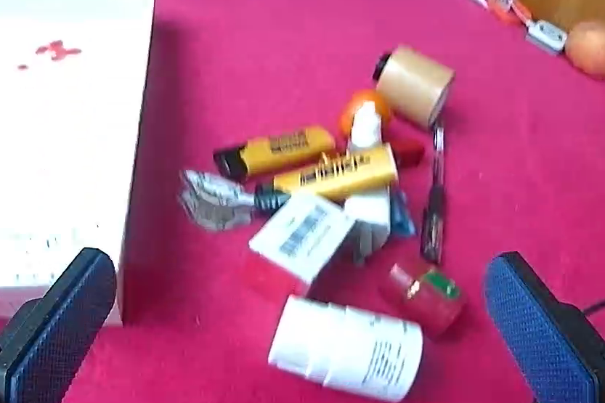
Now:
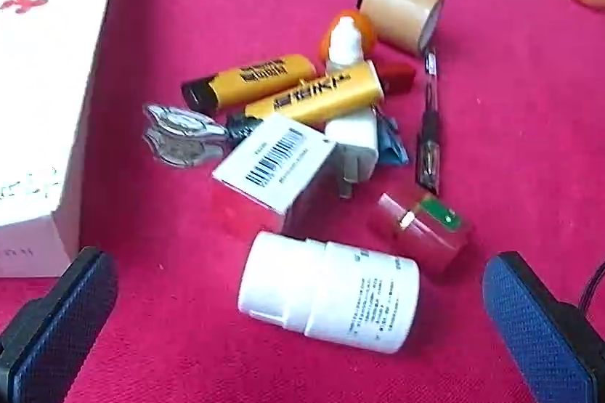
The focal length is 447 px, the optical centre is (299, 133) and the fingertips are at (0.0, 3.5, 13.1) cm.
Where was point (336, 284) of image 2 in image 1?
[352, 343]
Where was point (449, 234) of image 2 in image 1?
[449, 302]
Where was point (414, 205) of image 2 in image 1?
[420, 276]
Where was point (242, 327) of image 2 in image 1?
[270, 377]
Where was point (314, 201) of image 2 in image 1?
[335, 271]
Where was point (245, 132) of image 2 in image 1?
[273, 203]
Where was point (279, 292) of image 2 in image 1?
[305, 350]
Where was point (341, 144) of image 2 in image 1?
[359, 221]
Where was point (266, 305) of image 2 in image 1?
[293, 360]
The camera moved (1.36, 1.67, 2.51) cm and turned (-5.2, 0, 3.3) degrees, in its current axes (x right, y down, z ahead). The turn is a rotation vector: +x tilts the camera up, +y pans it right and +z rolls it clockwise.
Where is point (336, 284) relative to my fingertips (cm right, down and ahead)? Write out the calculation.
Match in image 1: (352, 343)
Lens distortion: too large to triangulate
Depth by eye ≈ 14.3 cm
Right of the camera ≈ 1.3 cm
Down from the camera ≈ 5.1 cm
Offset = (right, down, depth) - fingertips = (1.3, 5.1, 14.3) - (0.0, 3.5, 13.1) = (1.3, 1.6, 1.2) cm
Is that point where the fingertips would close? no
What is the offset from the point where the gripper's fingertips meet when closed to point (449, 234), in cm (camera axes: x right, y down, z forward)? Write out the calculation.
Match in image 1: (449, 302)
Lens distortion: too large to triangulate
Depth by eye ≈ 17.2 cm
Right of the camera ≈ 6.1 cm
Down from the camera ≈ 4.2 cm
Offset = (right, down, depth) - fingertips = (6.1, 4.2, 17.2) - (0.0, 3.5, 13.1) = (6.1, 0.7, 4.1) cm
Is that point where the fingertips would close? no
